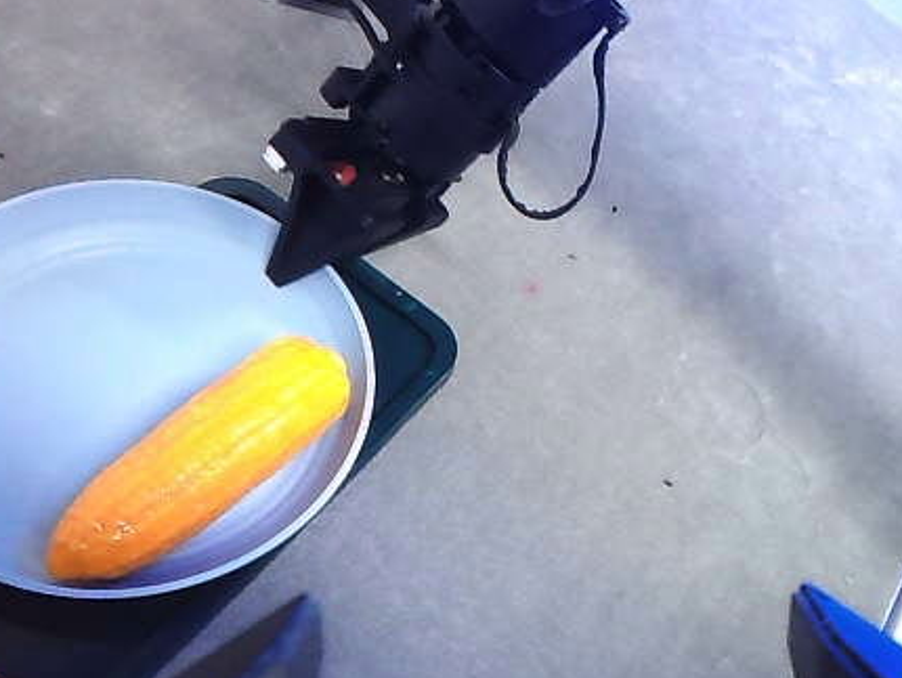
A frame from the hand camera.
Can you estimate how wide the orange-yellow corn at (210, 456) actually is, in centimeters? 4.6 centimeters.
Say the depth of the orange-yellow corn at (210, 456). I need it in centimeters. 39.1 centimeters.
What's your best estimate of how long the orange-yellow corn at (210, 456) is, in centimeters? 14.6 centimeters.
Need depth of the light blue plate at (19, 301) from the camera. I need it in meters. 0.445 meters.
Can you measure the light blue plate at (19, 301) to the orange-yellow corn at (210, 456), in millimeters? 139 millimeters.
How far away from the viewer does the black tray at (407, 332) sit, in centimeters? 49.8 centimeters.
